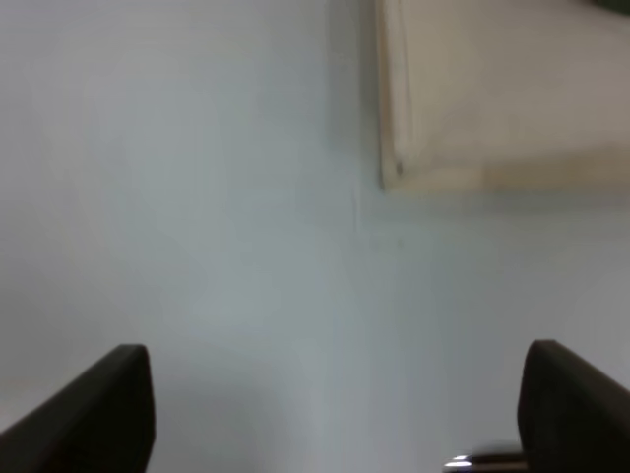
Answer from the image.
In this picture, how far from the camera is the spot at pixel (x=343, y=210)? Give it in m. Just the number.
0.37
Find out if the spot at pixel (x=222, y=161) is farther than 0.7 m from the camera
No
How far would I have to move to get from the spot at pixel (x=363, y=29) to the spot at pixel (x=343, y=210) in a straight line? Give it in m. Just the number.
0.12
